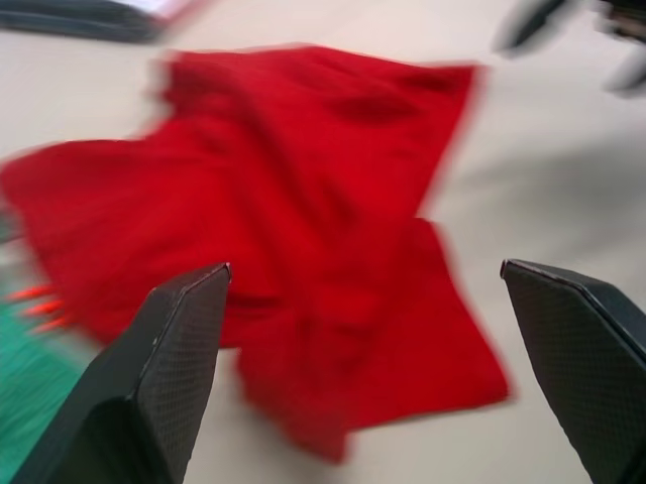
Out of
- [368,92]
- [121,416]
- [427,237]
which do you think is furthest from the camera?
[368,92]

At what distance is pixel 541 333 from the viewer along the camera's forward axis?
0.083 meters

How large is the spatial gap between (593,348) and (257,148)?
0.252 metres

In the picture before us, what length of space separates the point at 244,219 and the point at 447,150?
18.0 cm

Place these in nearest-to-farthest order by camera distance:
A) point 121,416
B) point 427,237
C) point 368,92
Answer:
point 121,416, point 427,237, point 368,92

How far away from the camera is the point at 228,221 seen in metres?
0.236

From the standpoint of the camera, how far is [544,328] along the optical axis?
0.082 m

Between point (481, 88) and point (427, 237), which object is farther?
point (481, 88)

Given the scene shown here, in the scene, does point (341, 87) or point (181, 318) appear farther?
point (341, 87)

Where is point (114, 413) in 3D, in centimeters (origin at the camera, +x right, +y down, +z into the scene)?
(-2.9, 2.4, 5.5)

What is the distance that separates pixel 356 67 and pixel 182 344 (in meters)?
0.371

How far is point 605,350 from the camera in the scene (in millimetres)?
64

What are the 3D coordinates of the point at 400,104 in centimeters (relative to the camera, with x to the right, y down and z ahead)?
(6.9, -12.3, 35.5)

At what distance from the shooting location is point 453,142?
329 mm

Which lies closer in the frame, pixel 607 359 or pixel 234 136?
pixel 607 359

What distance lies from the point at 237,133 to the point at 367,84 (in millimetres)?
137

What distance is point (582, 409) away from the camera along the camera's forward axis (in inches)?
2.76

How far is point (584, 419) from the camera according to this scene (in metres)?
0.070

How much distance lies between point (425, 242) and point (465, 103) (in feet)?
0.633

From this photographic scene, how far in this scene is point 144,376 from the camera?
0.187ft

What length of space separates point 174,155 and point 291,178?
85 mm

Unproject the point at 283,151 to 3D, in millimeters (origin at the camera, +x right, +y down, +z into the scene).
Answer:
(-28, -63, 279)

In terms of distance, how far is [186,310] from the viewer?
2.81 inches
